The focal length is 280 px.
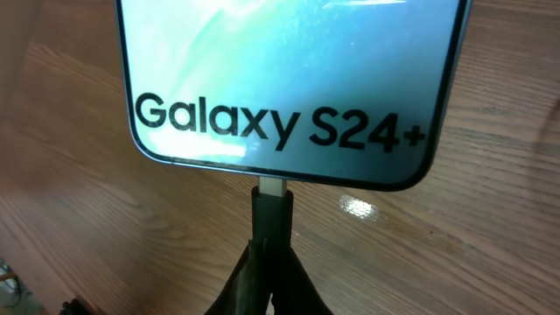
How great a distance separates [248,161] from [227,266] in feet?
1.09

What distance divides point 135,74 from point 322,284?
0.31 metres

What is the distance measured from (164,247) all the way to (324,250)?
0.766 ft

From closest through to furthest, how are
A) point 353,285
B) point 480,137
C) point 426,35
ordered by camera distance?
1. point 426,35
2. point 480,137
3. point 353,285

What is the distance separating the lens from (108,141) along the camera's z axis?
47.5 centimetres

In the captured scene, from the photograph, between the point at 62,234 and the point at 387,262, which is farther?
the point at 62,234

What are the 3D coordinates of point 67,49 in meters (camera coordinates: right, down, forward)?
(-0.408, -0.208, 0.547)

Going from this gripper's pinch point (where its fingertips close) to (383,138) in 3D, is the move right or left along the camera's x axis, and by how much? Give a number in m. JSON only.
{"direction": "right", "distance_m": 0.023}

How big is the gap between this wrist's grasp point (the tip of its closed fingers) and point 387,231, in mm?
236

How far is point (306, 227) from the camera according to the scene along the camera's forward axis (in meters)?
0.33

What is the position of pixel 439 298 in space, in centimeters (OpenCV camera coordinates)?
(15.7, 13.8, 27.2)

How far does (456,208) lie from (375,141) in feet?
0.88

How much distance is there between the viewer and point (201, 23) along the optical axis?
0.06 m

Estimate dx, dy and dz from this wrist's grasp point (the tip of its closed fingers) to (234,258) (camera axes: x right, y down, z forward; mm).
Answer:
(-54, 96, 267)

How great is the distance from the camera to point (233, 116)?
6.6 centimetres

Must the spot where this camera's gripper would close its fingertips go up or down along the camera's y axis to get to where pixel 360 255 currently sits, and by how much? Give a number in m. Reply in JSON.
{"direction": "down", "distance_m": 0.071}

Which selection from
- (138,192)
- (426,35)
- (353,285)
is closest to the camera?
(426,35)

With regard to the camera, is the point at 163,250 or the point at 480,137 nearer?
the point at 480,137

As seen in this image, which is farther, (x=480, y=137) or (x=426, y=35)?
(x=480, y=137)

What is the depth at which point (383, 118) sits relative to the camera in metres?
0.06

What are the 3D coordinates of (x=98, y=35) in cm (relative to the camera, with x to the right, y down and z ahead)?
(-32.7, -22.1, 51.4)

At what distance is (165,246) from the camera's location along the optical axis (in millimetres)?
407

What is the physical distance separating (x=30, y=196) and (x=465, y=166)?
72.2 centimetres

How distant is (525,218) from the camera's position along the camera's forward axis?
0.25m

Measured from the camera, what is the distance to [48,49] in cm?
57.3

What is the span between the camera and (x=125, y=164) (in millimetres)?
455

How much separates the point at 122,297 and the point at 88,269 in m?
0.09
